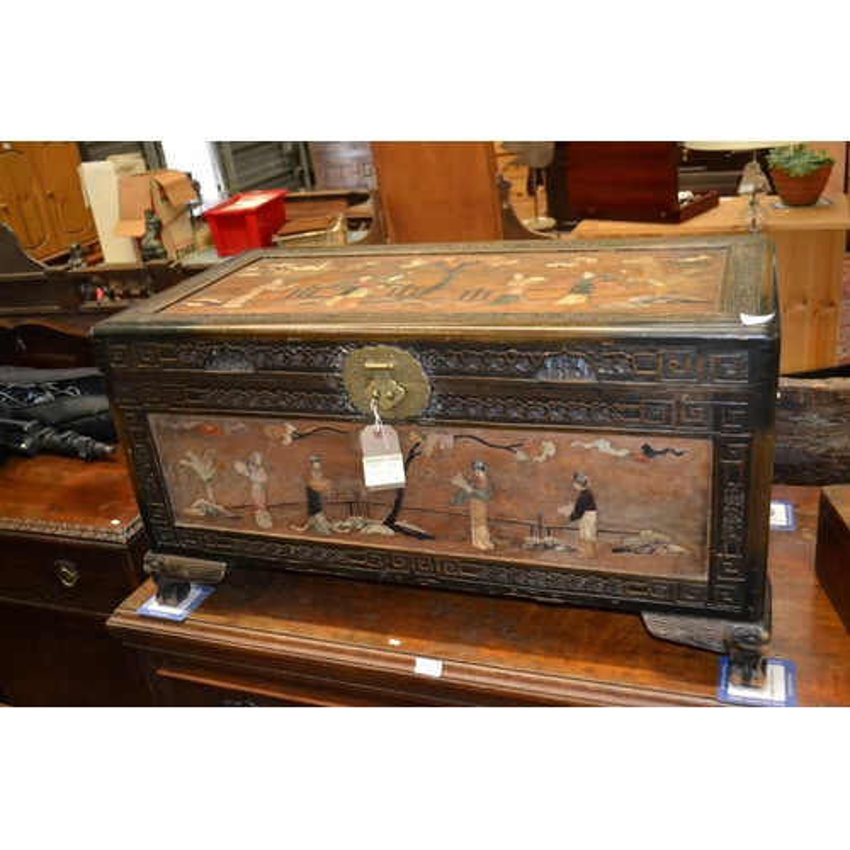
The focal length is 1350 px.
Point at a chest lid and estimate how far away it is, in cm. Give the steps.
Position in the image: (476, 293)
Edges: (99, 328), (772, 283)
Size in pixels = √((772 - 99)² + (328 - 283)²) = 675 px
True size ≈ 97.9 cm
Depth = focal length · true size / size in pixels = 1350 · 97.9 / 675 = 195.8 cm
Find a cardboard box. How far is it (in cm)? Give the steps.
Position in the image: (106, 211)
Edges: (92, 162), (121, 262)
Size in pixels = √((121 - 92)² + (262 - 162)²) = 104 px
True size ≈ 22.6 cm
Depth = focal length · true size / size in pixels = 1350 · 22.6 / 104 = 293.4 cm
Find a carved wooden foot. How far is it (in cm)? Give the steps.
Position in the image: (721, 640)
Edges: (643, 616), (765, 651)
Size in pixels = √((765 - 643)² + (651 - 616)²) = 127 px
True size ≈ 17.4 cm
Depth = focal length · true size / size in pixels = 1350 · 17.4 / 127 = 185.0 cm
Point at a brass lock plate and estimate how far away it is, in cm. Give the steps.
Position in the image: (386, 381)
Edges: (344, 362), (427, 402)
Size in pixels = √((427 - 344)² + (402 - 362)²) = 92 px
True size ≈ 12.7 cm
Depth = focal length · true size / size in pixels = 1350 · 12.7 / 92 = 186.4 cm
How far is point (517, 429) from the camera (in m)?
1.84
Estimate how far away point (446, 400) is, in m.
1.86
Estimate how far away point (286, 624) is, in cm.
210.8
